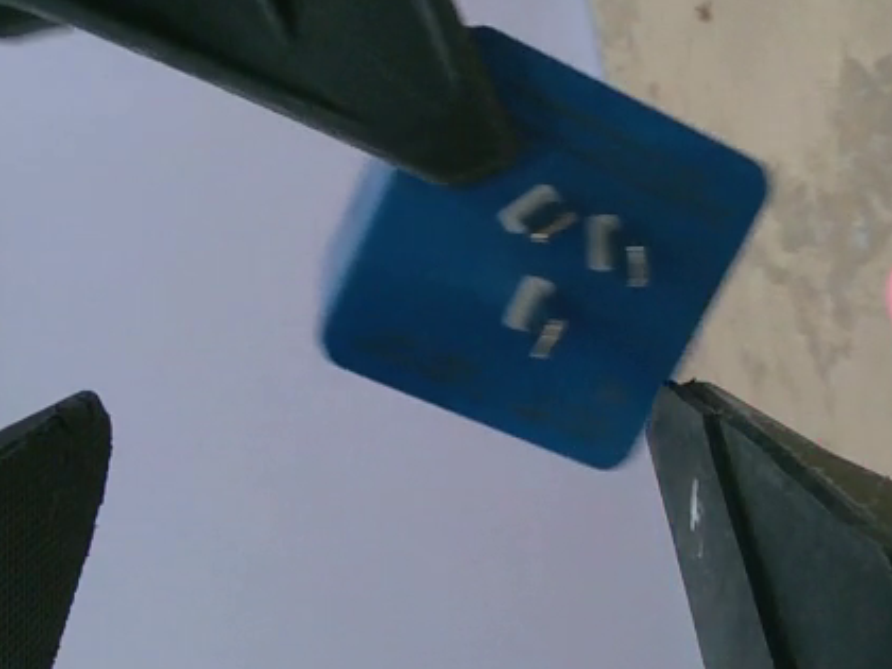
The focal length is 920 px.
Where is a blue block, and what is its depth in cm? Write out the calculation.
Location: (434, 266)
Edge pixels: (368, 173), (691, 334)
Size in the image = √((691 − 368)² + (334 − 173)²) = 361 px
Physical size ≈ 6.0 cm
Distance from the camera = focal length × physical size / size in the image = 920 × 6.0 / 361 = 15.3 cm
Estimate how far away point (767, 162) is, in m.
0.537
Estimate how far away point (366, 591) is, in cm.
63.2
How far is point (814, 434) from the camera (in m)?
0.511
